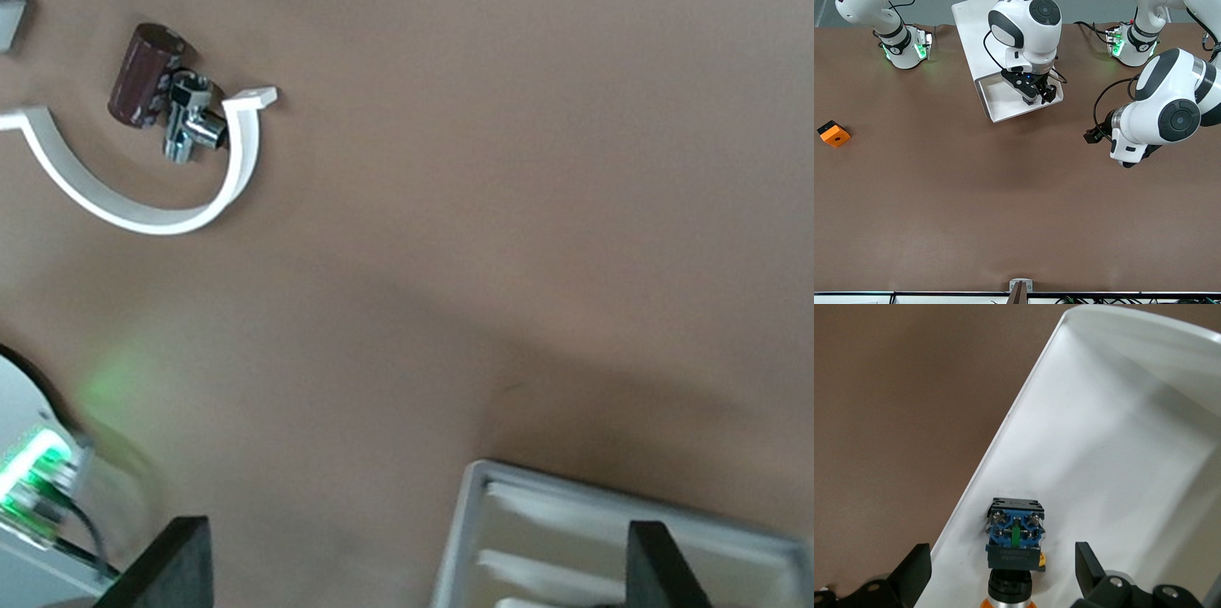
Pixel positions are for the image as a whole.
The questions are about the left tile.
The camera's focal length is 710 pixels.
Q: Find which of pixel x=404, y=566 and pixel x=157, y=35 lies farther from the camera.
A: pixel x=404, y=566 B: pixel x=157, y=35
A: A
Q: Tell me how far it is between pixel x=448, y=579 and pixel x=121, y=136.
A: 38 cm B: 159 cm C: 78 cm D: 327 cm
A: A
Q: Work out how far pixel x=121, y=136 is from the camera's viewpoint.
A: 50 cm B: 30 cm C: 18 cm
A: A
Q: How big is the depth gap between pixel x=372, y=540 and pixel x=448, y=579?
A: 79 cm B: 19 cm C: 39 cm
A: B
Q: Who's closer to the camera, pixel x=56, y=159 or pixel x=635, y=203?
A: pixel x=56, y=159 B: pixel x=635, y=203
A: B
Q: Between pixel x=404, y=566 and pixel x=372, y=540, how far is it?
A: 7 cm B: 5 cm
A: B
